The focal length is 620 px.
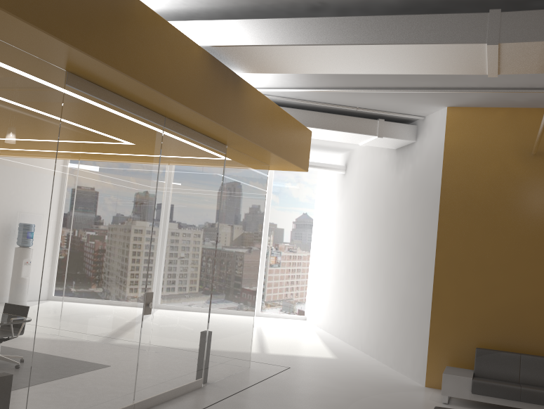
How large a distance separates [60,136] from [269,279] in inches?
500

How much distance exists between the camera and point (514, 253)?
960 cm

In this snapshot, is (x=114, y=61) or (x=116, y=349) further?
(x=116, y=349)

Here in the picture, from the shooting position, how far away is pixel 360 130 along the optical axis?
11093mm

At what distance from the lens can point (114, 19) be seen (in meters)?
5.12

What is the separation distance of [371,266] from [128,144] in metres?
7.65

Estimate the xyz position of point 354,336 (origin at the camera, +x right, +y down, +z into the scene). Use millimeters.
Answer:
(1777, 2848, 13471)

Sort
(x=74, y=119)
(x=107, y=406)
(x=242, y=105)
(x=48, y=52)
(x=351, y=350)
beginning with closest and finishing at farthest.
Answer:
1. (x=48, y=52)
2. (x=74, y=119)
3. (x=107, y=406)
4. (x=242, y=105)
5. (x=351, y=350)

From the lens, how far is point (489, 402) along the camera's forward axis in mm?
8549

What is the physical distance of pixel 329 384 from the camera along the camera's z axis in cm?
935

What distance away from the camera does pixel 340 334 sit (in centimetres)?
1442

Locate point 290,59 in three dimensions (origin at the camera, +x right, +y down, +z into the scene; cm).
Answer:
(20, -161, 691)

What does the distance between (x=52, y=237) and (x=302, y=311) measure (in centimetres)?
1304

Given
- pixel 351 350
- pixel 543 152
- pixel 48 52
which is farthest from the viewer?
pixel 351 350

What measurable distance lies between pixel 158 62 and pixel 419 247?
6341 mm

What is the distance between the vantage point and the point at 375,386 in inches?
375

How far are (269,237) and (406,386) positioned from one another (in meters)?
8.51

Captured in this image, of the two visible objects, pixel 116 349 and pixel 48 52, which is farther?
pixel 116 349

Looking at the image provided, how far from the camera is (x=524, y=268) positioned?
9.53 meters

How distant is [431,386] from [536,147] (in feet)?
13.1

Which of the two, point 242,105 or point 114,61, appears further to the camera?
point 242,105

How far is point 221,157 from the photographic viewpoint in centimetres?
846

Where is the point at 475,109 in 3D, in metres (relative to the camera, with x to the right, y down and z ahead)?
(3.26, -1.51, 10.01)
